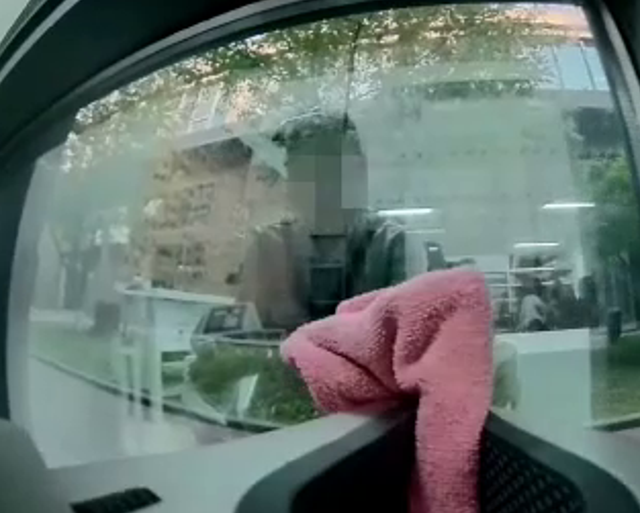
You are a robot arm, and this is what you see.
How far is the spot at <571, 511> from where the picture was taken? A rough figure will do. 4 centimetres
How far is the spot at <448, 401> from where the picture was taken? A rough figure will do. 8 centimetres
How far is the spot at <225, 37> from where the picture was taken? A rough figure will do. 25 centimetres
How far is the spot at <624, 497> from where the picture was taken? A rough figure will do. 3 centimetres
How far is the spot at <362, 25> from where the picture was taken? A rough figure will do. 21 centimetres
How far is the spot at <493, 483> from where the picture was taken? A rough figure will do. 7 centimetres
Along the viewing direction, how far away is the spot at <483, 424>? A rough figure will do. 8 centimetres
